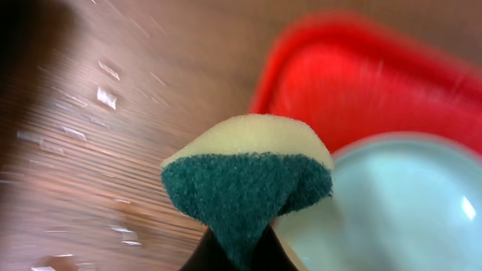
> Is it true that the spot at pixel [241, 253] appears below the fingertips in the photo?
yes
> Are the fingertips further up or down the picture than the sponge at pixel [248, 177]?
down
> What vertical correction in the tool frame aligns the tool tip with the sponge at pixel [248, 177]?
up by 34 millimetres
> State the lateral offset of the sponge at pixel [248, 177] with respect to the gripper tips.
right by 3 millimetres
